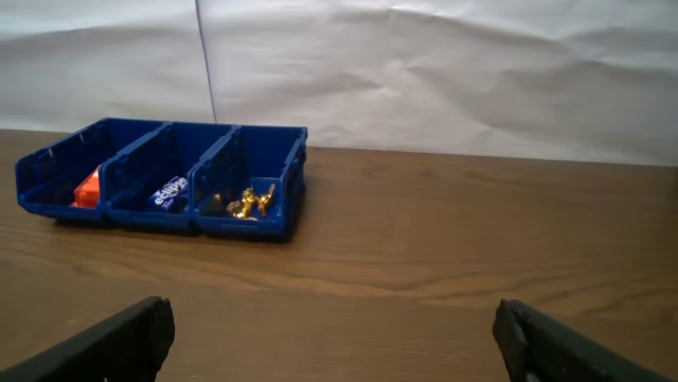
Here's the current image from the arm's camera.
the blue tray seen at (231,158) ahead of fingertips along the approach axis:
33.1 centimeters
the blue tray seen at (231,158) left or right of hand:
left
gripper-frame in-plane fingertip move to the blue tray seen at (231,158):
14.0 centimeters left, then 9.4 centimeters down
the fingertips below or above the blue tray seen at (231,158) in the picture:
below
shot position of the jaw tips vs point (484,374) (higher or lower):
higher
